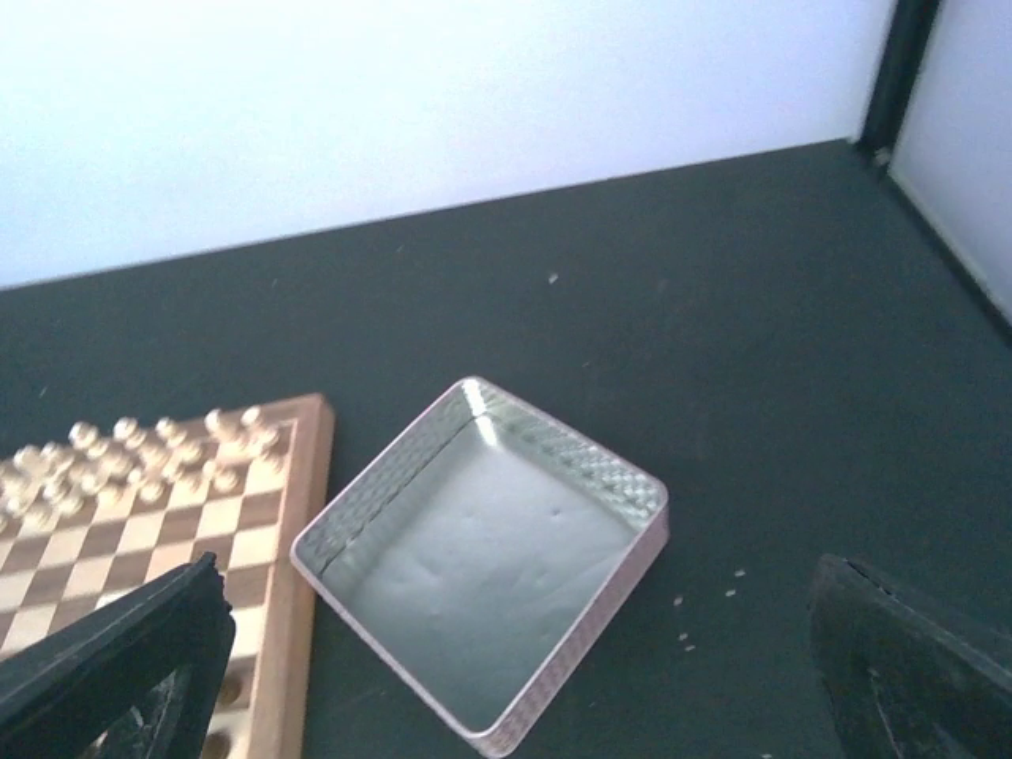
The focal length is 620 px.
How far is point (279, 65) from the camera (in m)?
0.591
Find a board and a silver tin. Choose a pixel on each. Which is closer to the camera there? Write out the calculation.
Board: at (103, 514), depth ~ 45.9 cm
Silver tin: at (486, 546), depth ~ 40.8 cm
Depths: 40.8 < 45.9
Answer: silver tin
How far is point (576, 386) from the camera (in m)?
0.483
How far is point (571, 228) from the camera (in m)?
0.616
